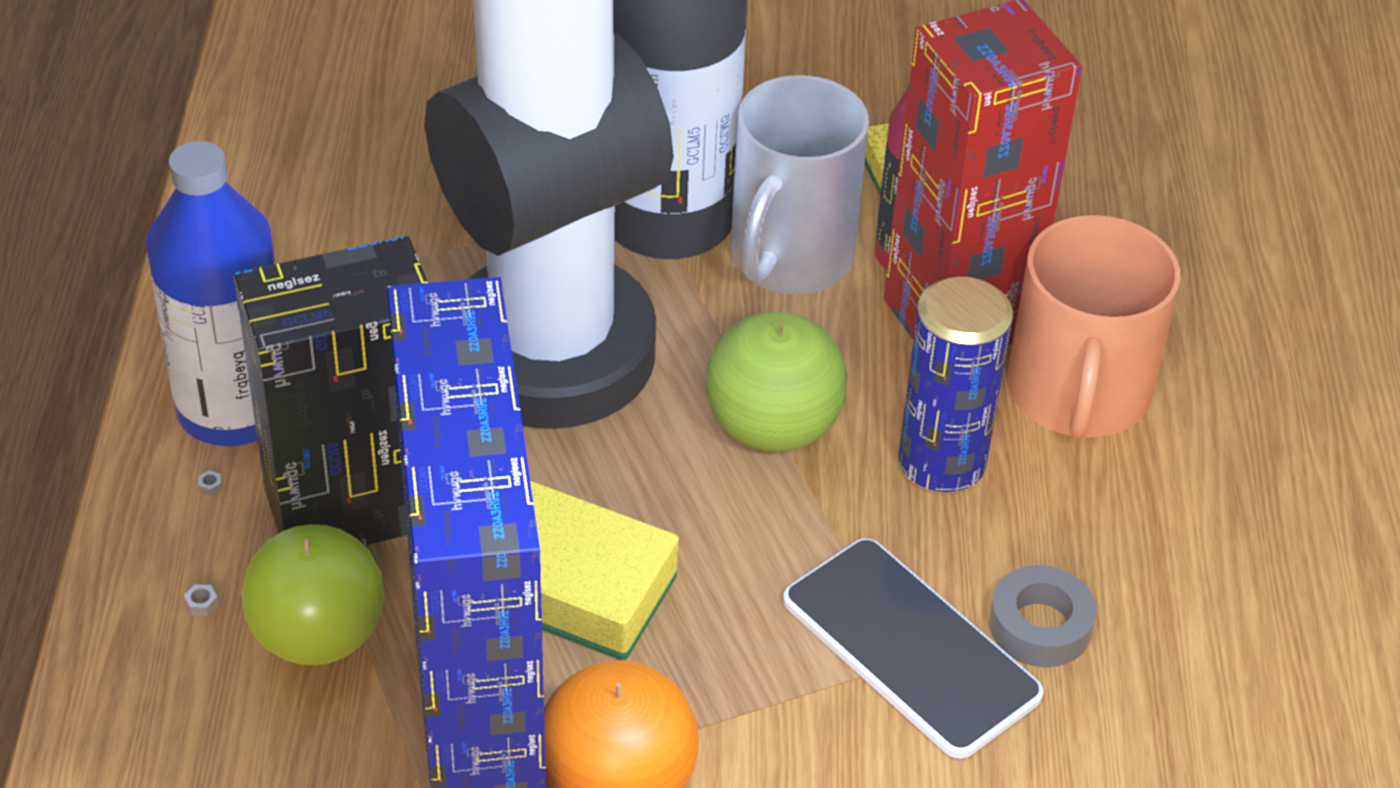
- Nearer to camera: the nut at (198, 594), or point (1336, 270)?
- the nut at (198, 594)
- Nearer to camera: the box at (979, 152), or point (222, 32)?
- the box at (979, 152)
- Nearer to camera: point (425, 298), or point (255, 236)?
- point (425, 298)
- Nearer to camera: point (469, 28), or point (745, 620)?
- point (745, 620)
- Give me the direct distance from the box at (979, 152) to the phone at (913, 647).
- about 0.28 meters
